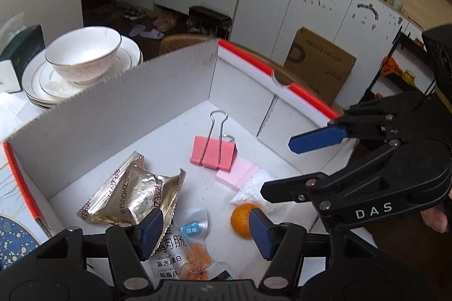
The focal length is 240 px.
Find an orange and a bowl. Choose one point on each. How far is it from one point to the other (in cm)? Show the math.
Orange: pixel (239, 219), depth ≈ 22.9 cm
Bowl: pixel (82, 54), depth ≈ 30.7 cm
Difference in the image plane ≈ 31.4 cm
Depth difference = 30.7 - 22.9 = 7.8 cm
Distance = sqrt(difference in the image plane^2 + depth difference^2) = sqrt(31.4^2 + 7.8^2) = 32.4 cm
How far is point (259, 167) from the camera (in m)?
0.307
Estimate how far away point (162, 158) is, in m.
0.290
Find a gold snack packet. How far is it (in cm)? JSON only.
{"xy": [126, 197], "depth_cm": 21.0}
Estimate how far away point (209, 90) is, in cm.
35.1
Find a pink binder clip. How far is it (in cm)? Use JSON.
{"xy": [209, 153], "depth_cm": 28.1}
